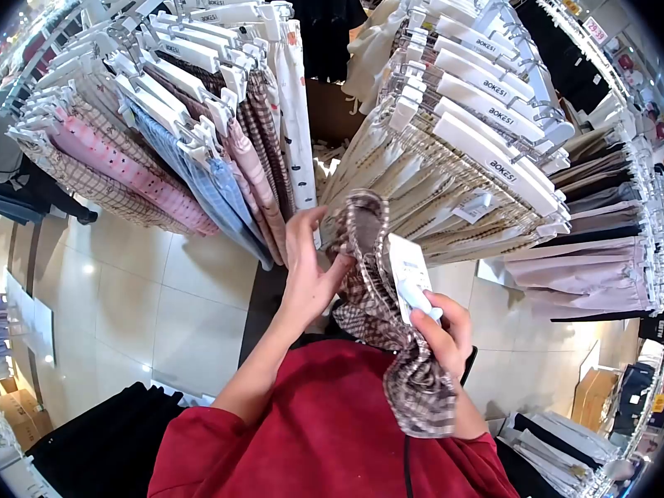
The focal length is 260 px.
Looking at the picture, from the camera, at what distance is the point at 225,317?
1.292 meters

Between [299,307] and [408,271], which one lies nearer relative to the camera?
[408,271]

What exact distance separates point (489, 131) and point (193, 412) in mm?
524

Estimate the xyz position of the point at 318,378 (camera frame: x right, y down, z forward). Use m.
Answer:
(-0.020, 0.203, 0.361)

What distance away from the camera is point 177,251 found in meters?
1.376

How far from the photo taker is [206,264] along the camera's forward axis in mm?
1260

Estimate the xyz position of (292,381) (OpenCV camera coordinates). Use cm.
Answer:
(-6.0, 20.7, 35.9)

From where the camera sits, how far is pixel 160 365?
4.362ft

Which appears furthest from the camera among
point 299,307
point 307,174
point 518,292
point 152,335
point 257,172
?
point 518,292

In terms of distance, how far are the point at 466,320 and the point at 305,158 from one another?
0.419 metres

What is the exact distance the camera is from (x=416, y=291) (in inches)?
8.34

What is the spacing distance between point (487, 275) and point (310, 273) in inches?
68.12

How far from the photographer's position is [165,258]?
137.2 cm

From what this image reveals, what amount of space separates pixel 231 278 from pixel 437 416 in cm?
122.3

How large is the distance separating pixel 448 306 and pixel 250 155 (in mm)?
275

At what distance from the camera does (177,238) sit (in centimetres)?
140.0

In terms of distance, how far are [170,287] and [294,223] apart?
54.55 inches

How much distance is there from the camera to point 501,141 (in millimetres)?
240

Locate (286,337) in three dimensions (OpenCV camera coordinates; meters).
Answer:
(-0.055, 0.107, 0.293)

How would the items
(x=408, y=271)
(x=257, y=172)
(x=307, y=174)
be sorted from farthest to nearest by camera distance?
(x=307, y=174) → (x=257, y=172) → (x=408, y=271)

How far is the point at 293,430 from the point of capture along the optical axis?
247 mm

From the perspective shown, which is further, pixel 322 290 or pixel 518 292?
pixel 518 292

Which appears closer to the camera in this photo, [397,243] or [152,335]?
[397,243]
